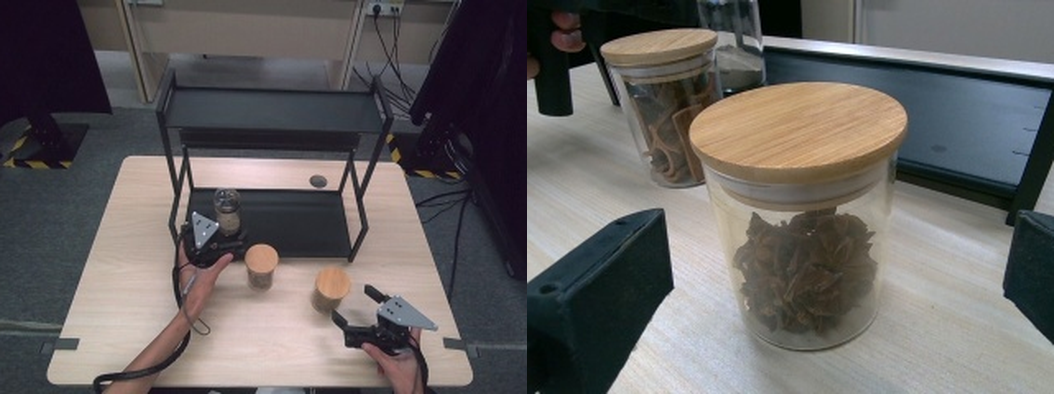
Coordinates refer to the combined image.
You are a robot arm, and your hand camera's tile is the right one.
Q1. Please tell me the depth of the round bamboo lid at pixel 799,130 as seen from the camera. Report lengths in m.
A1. Approximately 0.104 m.

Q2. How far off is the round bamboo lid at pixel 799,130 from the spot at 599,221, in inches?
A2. Approximately 6.6 in.

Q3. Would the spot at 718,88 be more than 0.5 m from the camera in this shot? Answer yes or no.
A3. No.

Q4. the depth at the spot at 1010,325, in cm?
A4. Approximately 14.1 cm.

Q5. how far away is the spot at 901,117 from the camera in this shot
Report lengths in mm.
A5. Approximately 106 mm.

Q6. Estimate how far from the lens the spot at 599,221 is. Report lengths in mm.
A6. Approximately 220 mm.

